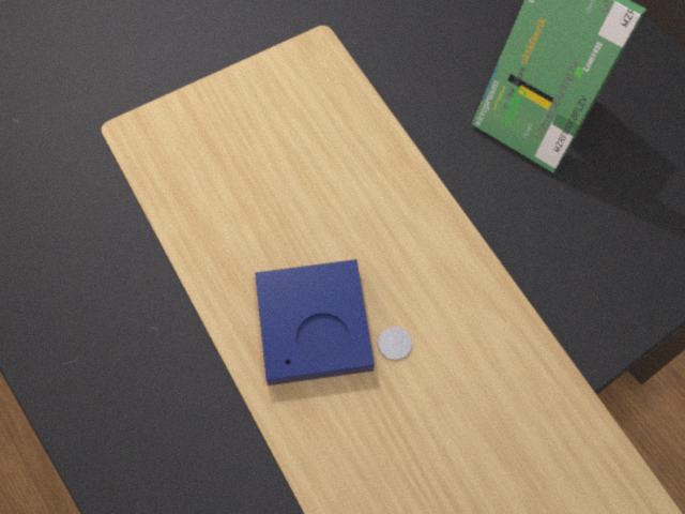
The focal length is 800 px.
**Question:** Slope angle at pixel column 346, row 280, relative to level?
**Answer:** Around 0 deg.

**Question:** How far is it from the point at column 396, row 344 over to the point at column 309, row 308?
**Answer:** Around 0.07 meters.

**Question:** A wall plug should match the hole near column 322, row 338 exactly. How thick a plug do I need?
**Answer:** Around 0.04 meters.

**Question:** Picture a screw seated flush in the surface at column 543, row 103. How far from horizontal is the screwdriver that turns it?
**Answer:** Around 22 deg.

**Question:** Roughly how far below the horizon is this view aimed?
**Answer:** Around 65 deg.

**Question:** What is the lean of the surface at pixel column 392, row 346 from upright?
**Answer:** Around 90 deg.

